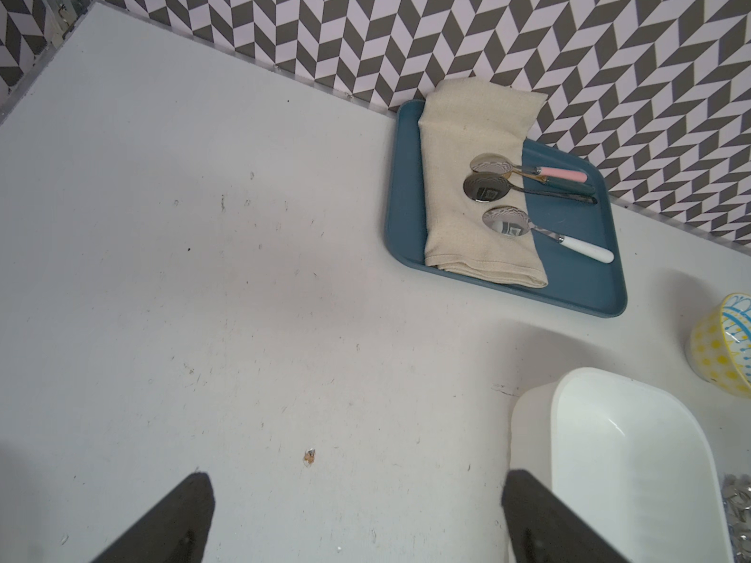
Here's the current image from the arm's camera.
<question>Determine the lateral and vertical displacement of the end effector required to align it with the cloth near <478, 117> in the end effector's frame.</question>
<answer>184 millimetres right, then 87 millimetres up</answer>
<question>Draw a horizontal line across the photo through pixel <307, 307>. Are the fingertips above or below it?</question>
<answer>below</answer>
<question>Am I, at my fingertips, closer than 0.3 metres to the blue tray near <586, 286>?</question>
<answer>nope</answer>
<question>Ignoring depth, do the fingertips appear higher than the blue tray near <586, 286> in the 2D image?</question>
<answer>nope</answer>
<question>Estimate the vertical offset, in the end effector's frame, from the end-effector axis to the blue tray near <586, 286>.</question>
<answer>87 millimetres down</answer>
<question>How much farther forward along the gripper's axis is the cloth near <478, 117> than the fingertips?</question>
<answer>381 millimetres</answer>
